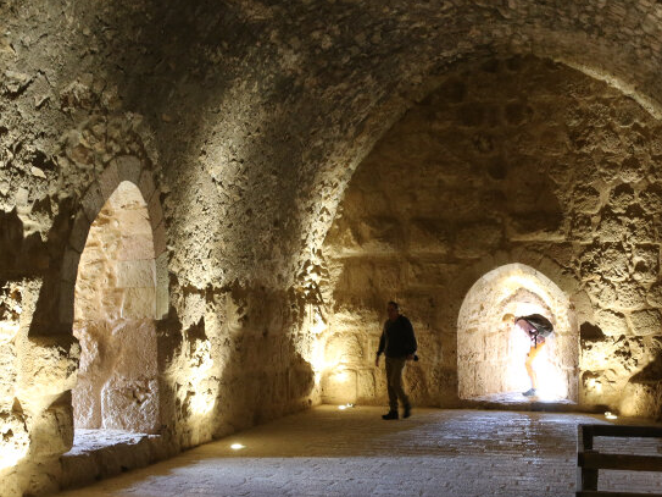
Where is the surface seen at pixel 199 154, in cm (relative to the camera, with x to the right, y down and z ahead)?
(-97, -69, 650)

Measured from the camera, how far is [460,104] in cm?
899

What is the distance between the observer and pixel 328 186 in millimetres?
8953

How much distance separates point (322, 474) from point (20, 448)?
1858 mm

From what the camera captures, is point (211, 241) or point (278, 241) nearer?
point (211, 241)

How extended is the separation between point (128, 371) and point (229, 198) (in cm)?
163

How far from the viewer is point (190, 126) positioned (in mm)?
6287

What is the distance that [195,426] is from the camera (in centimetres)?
677

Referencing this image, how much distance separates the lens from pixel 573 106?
870 centimetres

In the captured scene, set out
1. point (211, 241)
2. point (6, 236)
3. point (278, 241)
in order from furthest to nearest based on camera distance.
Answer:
point (278, 241) > point (211, 241) > point (6, 236)

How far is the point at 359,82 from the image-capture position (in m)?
7.86

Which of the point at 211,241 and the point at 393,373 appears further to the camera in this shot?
the point at 393,373

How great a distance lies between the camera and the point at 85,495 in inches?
201

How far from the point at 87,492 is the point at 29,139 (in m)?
2.05

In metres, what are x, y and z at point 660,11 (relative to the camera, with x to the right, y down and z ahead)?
(2.21, -1.59, 5.77)

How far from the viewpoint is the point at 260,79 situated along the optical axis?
663cm

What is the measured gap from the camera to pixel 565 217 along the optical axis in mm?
8703

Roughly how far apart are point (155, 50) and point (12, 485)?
2.65m

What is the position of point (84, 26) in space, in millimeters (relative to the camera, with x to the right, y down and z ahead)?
(-1347, -1216, 4838)

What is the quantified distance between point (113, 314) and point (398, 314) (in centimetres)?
301

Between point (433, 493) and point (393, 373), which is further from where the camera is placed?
point (393, 373)

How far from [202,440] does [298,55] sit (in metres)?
3.06

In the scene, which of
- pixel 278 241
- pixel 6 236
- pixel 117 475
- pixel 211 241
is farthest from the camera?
pixel 278 241
